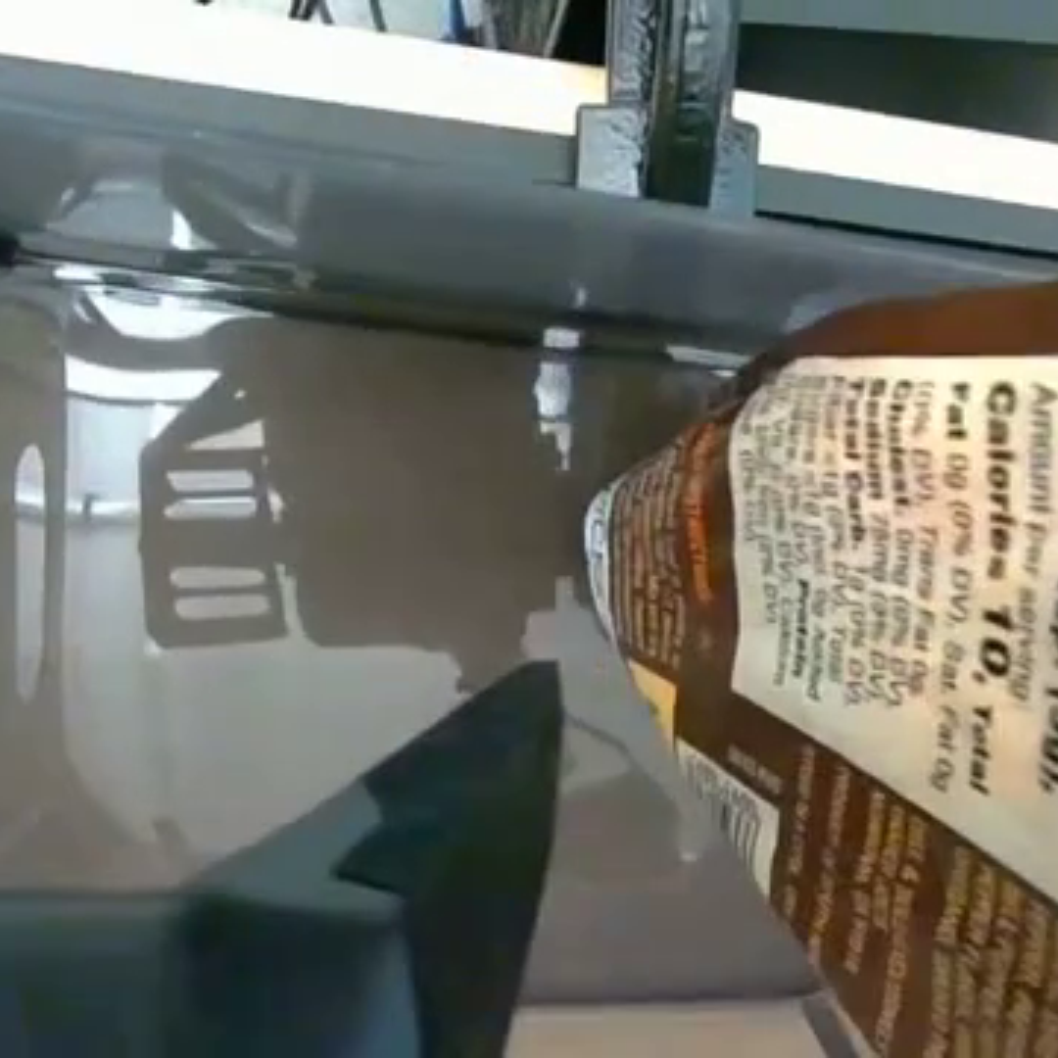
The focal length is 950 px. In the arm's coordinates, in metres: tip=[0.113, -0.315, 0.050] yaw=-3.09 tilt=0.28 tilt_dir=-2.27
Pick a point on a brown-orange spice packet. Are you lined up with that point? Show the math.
Brown-orange spice packet: pixel (1033, 621)
Going straight down, the gripper lands at: (743, 696)
Gap right in the image ~ 0.001 m
Gap up in the image ~ 0.021 m
Image right, in the arm's axes = (cos(yaw), sin(yaw)) = (cos(-3.09), sin(-3.09)) = (-0.999, -0.052)
Image up, in the arm's axes = (-sin(yaw), cos(yaw)) = (0.052, -0.999)
Move = gap right * image right + gap up * image up = 0.001 * (-0.999, -0.052) + 0.021 * (0.052, -0.999) = (0.000, -0.021) m
New position = tip + move = (0.113, -0.315) + (0.000, -0.021) = (0.113, -0.336) m
Length of the move = sqrt(0.000**2 + (-0.021)**2) = 0.021 m
Lined up (within 0.02 m)? 0.021 >= 0.02, so no
